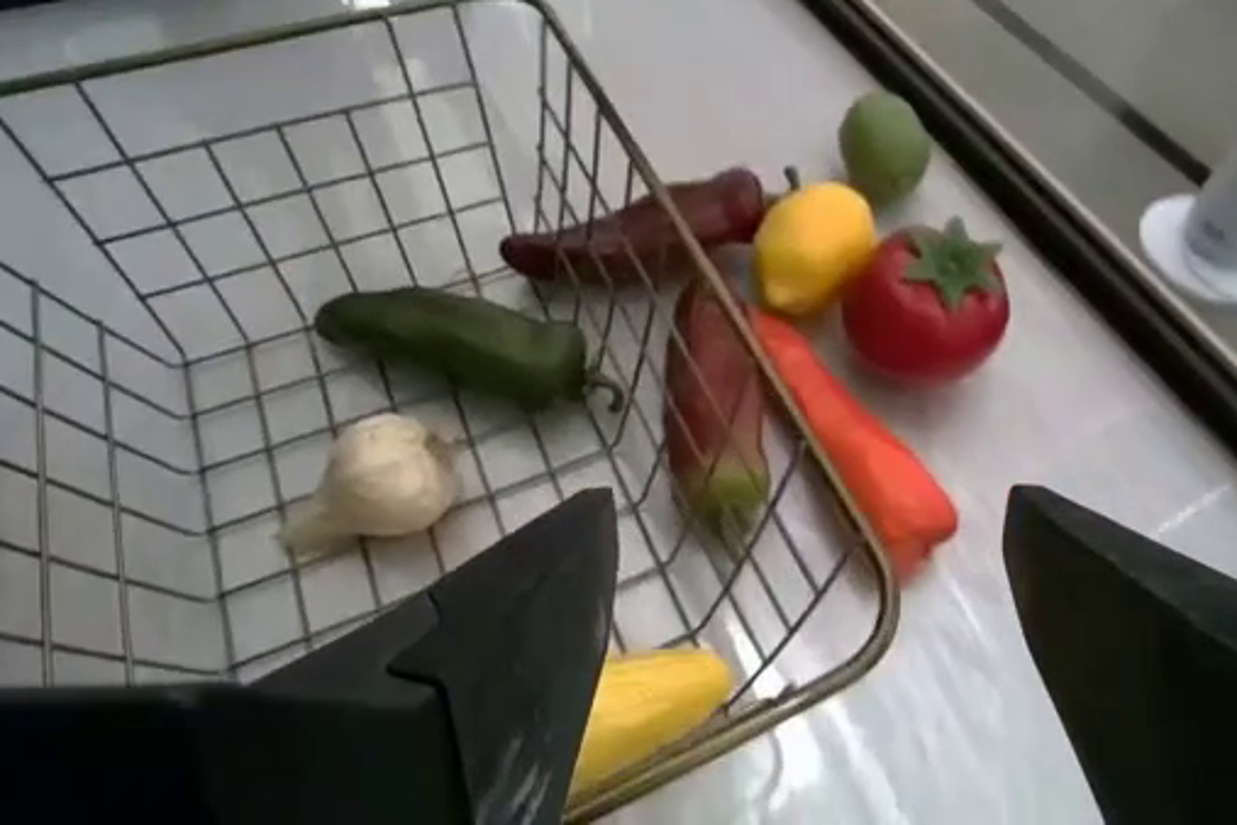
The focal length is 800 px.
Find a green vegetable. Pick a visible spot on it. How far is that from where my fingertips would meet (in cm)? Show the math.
Where the fingertips would meet: at (816, 525), depth ≈ 10.9 cm
Green vegetable: at (516, 357), depth ≈ 32.0 cm
Forward = object depth - fingertip depth = 32.0 - 10.9 = 21.1 cm
Right of the fingertips ≈ -10.0 cm
Down from the fingertips ≈ -3.1 cm
Distance = sqrt(forward^2 + right^2 + down^2) = sqrt(21.1^2 + (-10.0)^2 + (-3.1)^2) = 23.6 cm
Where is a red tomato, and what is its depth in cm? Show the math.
Pixel: (928, 303)
Opposite edges: (845, 323), (1002, 287)
Size in pixels = sqrt((1002 - 845)^2 + (323 - 287)^2) = 161 px
Actual size ≈ 6.5 cm
Distance = focal length * actual size / size in pixels = 800 * 6.5 / 161 = 32.3 cm
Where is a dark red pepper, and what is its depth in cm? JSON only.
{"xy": [725, 203], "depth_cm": 37.2}
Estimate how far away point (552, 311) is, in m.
0.376
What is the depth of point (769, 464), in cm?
33.2
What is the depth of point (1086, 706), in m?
0.086
